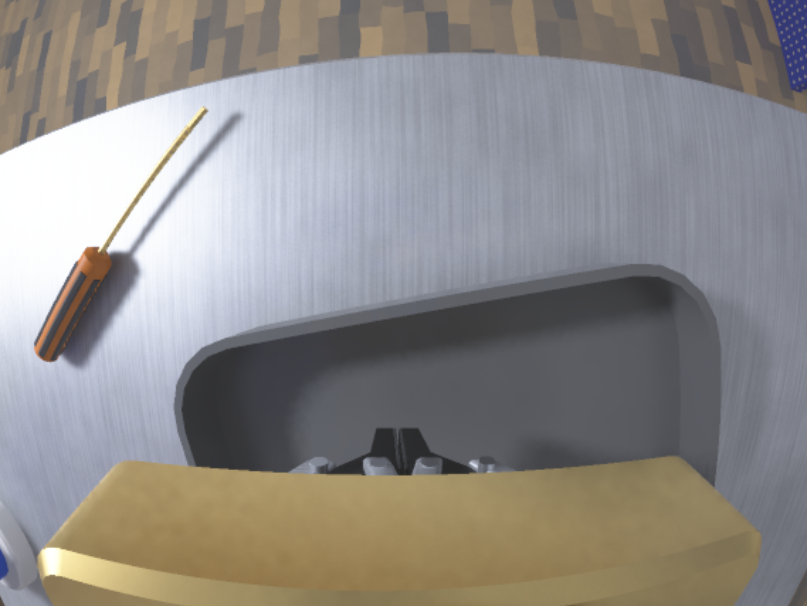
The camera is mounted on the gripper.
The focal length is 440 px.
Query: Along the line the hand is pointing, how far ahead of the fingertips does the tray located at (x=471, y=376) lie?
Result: around 27mm
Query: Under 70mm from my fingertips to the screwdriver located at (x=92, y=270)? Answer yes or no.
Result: no
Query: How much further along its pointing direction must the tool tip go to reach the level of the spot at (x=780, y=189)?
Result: around 13mm
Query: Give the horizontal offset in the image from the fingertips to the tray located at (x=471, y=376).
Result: right by 29mm
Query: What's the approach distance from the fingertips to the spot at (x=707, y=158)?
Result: around 21mm
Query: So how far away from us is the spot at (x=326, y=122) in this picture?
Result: around 152mm
